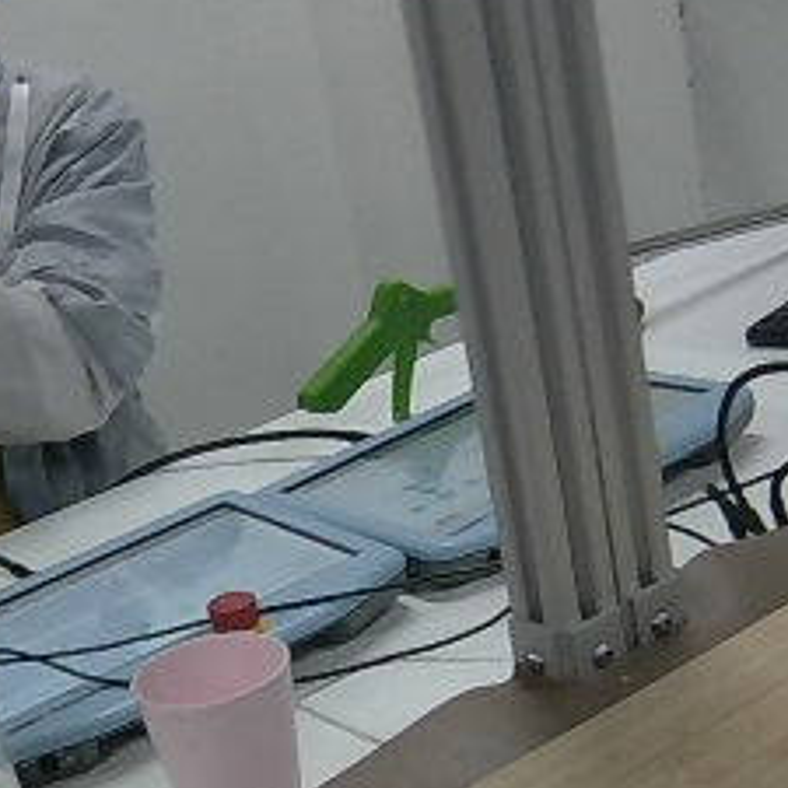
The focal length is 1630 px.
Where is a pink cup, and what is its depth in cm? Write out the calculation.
Position in the image: (215, 695)
Edge pixels: (149, 727), (291, 711)
Size in the image = √((291 - 149)² + (727 - 711)²) = 143 px
Actual size ≈ 6.6 cm
Distance from the camera = focal length · actual size / size in the image = 1630 · 6.6 / 143 = 75.2 cm
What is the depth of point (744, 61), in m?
2.416
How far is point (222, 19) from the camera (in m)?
2.730
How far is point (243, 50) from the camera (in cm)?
276.1
